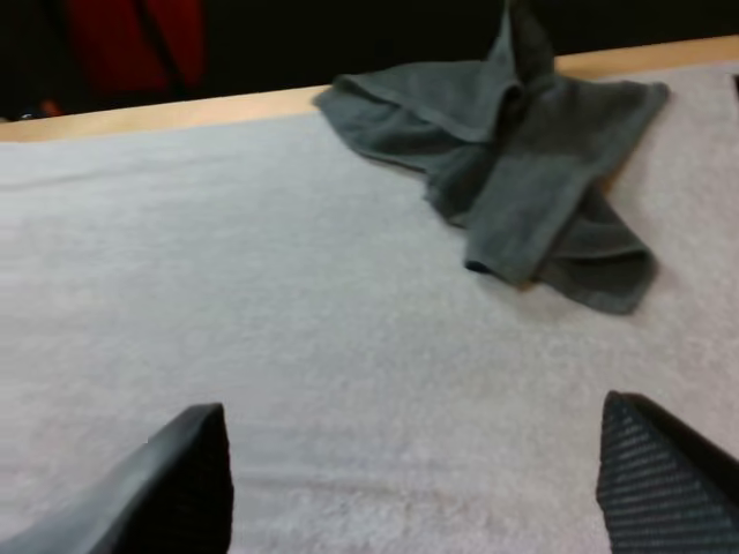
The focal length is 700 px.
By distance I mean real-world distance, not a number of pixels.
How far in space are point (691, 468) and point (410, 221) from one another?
527mm

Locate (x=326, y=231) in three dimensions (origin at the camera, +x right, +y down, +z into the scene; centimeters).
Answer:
(-4.7, -5.0, 63.6)

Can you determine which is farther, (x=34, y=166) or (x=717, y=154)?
(x=34, y=166)

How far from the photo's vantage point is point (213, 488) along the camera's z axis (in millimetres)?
102

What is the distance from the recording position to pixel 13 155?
897 mm

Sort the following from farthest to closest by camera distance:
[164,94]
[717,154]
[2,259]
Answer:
1. [164,94]
2. [2,259]
3. [717,154]

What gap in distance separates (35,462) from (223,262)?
0.739 feet

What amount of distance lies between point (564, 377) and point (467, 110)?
28.2 centimetres

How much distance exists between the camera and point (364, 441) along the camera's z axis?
0.48 meters

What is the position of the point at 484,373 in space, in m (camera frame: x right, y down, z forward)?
(0.074, 0.061, 0.492)

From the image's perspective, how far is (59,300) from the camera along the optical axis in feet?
2.24

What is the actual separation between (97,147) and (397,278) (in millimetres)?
480

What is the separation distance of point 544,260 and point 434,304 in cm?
9.0

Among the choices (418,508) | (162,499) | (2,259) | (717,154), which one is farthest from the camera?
(2,259)

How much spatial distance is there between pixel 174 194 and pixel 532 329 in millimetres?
424

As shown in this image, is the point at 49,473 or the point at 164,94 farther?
the point at 164,94

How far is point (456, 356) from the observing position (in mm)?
507

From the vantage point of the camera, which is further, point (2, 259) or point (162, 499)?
point (2, 259)

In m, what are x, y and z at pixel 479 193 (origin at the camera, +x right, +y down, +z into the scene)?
(0.088, -0.081, 0.609)

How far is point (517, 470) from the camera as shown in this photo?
0.44 m

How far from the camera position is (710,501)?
0.276ft

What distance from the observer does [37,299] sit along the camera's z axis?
69.5 cm

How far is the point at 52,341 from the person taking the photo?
2.123ft
